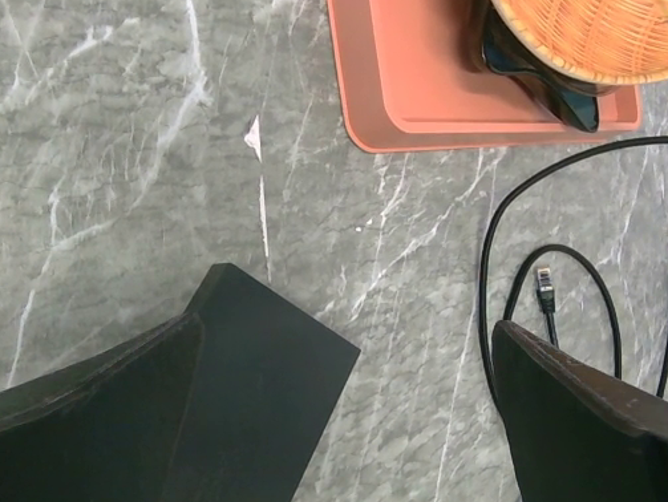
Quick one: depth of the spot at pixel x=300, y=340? approximately 29.3 centimetres
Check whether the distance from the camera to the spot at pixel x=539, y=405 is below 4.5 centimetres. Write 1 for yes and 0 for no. 0
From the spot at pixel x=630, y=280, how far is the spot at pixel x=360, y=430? approximately 38.7 centimetres
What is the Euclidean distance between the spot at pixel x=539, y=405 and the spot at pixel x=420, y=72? approximately 31.0 centimetres
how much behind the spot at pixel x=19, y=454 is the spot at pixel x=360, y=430 approximately 26.7 centimetres
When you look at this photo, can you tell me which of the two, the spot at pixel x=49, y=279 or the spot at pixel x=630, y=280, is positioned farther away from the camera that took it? the spot at pixel x=630, y=280
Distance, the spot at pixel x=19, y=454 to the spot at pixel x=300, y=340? approximately 22.0 centimetres
